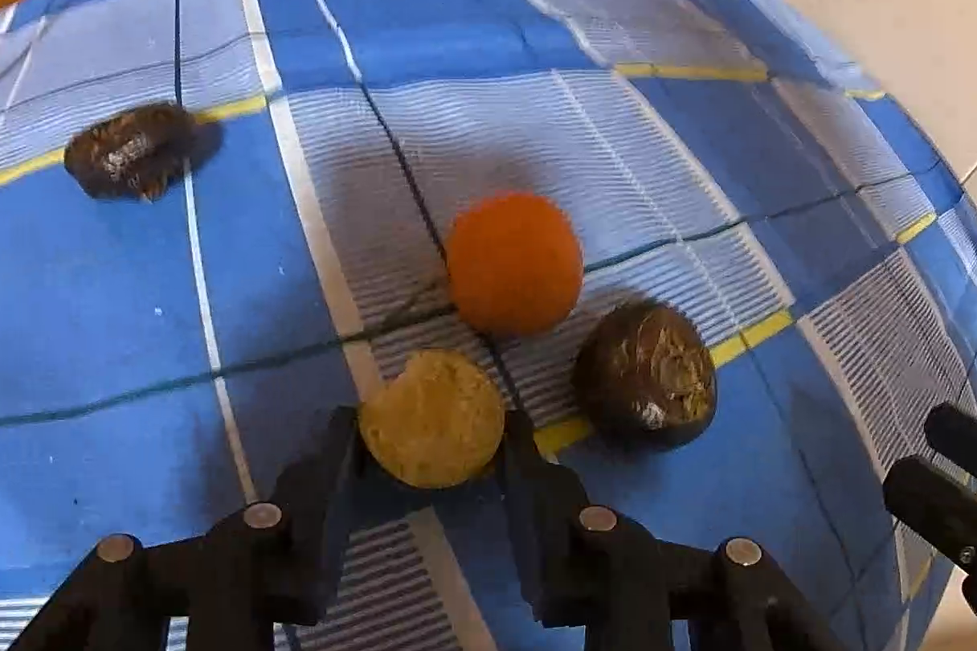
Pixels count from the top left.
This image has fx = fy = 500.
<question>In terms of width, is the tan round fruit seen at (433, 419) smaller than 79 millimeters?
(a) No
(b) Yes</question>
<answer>(b) Yes</answer>
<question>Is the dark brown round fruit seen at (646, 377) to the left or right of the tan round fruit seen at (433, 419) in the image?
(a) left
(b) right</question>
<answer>(b) right</answer>
